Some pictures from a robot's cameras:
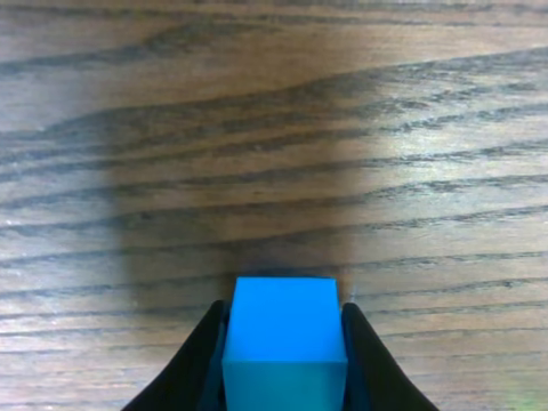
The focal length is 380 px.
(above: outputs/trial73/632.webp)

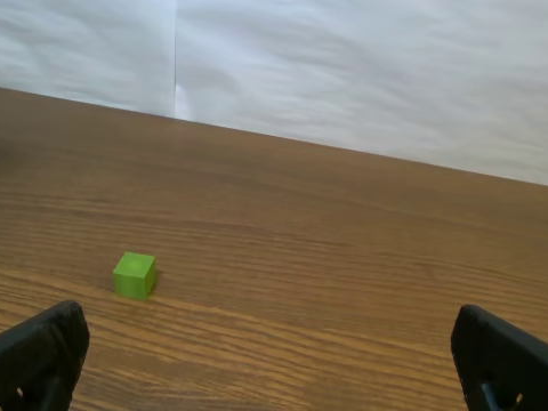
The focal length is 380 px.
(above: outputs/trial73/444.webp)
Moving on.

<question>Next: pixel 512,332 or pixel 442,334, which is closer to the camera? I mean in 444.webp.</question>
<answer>Pixel 512,332.</answer>
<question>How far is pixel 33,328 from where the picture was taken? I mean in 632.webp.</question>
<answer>Approximately 107 mm.</answer>
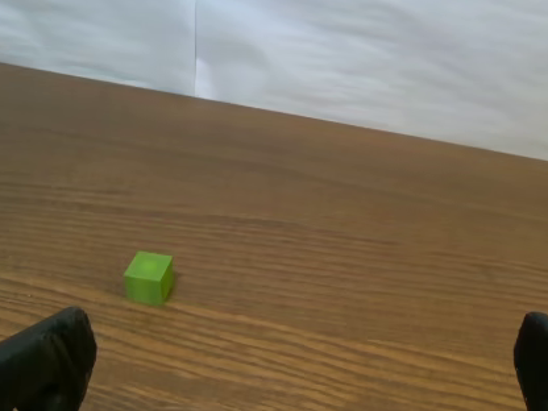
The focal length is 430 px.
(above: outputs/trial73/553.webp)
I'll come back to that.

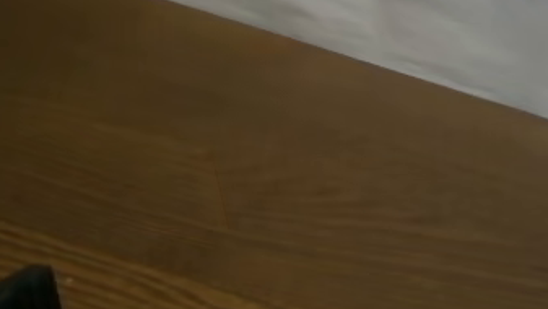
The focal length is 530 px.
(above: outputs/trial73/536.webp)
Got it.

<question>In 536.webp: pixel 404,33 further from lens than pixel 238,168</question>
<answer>Yes.</answer>
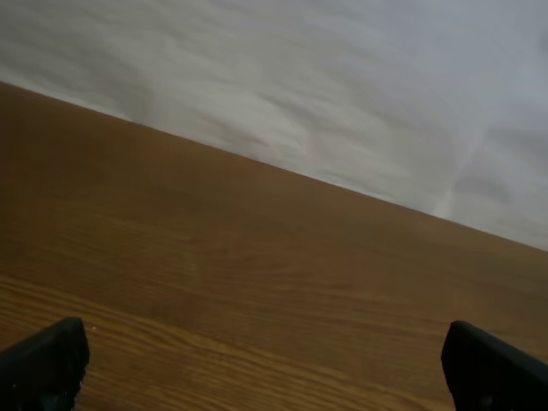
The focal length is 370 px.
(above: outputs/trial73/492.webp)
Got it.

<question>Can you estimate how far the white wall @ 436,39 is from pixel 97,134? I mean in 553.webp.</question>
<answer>Approximately 442 mm.</answer>
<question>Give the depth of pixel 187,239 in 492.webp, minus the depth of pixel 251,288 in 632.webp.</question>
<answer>315 mm.</answer>
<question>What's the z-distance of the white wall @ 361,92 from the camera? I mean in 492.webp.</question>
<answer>Approximately 578 mm.</answer>
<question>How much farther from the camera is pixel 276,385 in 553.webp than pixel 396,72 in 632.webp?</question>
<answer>200 mm.</answer>
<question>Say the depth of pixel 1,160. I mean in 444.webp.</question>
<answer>Approximately 455 mm.</answer>
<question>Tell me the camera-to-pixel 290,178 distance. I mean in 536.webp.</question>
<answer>Approximately 415 mm.</answer>
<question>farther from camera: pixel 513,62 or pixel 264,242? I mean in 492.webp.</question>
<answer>Pixel 513,62.</answer>
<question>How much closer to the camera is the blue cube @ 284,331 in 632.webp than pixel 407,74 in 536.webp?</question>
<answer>557 mm.</answer>
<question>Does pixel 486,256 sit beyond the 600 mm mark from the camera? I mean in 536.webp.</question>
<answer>No.</answer>
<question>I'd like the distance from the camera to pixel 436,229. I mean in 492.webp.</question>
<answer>Approximately 618 mm.</answer>
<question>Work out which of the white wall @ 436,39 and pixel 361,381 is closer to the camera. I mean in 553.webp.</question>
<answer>Pixel 361,381.</answer>
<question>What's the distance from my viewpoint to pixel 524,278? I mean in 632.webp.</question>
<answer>Approximately 95 mm.</answer>
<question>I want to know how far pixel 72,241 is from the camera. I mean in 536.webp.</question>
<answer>Approximately 321 mm.</answer>
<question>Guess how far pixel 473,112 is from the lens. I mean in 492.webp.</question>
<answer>Approximately 575 mm.</answer>
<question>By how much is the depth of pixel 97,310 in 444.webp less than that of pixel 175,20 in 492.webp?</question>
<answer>257 mm.</answer>
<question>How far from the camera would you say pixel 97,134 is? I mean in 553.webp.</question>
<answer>Approximately 525 mm.</answer>
